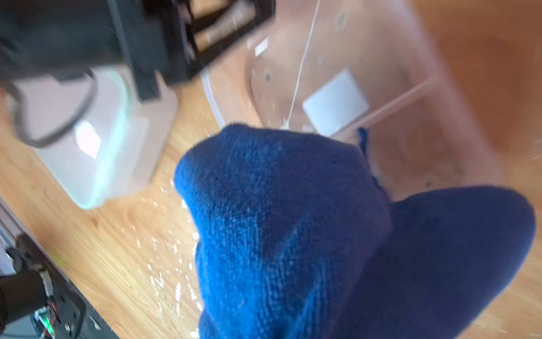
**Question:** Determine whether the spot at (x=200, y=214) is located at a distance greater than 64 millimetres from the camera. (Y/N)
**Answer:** Y

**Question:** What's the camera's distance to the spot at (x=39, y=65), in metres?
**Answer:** The camera is 0.163 metres from the spot at (x=39, y=65).

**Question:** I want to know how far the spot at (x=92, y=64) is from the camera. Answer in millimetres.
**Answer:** Roughly 175 millimetres from the viewpoint.

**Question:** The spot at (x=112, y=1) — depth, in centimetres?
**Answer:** I'd say 15.4 centimetres.

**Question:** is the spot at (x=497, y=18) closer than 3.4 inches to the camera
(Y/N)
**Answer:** N

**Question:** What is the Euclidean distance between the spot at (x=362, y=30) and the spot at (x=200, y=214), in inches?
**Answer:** My estimate is 7.7 inches.

